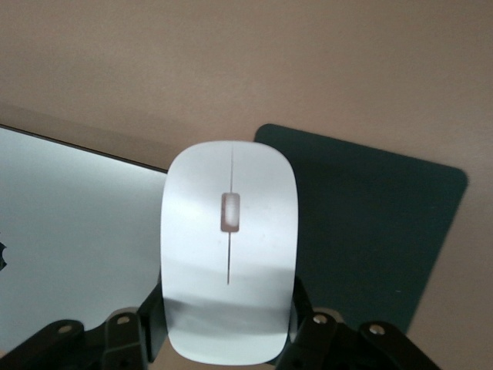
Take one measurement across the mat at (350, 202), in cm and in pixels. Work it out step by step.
Physical size ≈ 13.5 cm
Edge pixels: (325, 306), (364, 147)
Apparent size = √((364 − 325)² + (306 − 147)²) = 164 px
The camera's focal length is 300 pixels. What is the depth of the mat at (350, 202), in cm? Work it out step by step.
Depth = focal length × physical size ÷ apparent size = 300 × 13.5 ÷ 164 = 24.7 cm
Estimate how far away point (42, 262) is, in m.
0.259
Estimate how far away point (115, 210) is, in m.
0.242
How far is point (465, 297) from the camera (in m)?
0.243
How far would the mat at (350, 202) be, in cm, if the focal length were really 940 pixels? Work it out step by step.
Depth = focal length × physical size ÷ apparent size = 940 × 13.5 ÷ 164 = 77.4 cm
